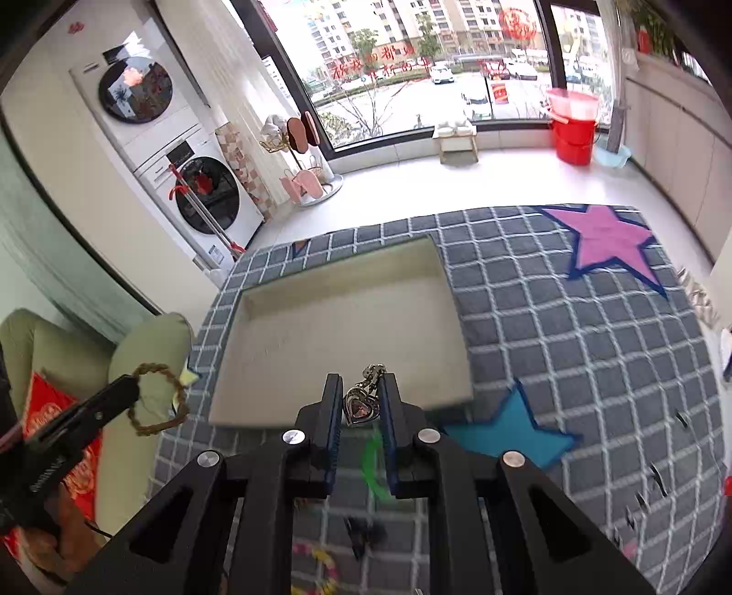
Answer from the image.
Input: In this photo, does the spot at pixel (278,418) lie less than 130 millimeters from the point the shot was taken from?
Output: No
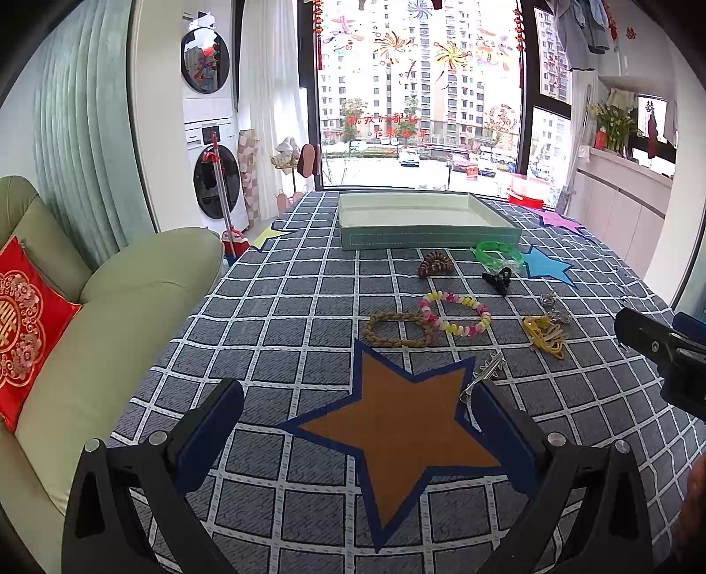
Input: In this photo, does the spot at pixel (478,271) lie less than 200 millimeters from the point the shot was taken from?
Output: No
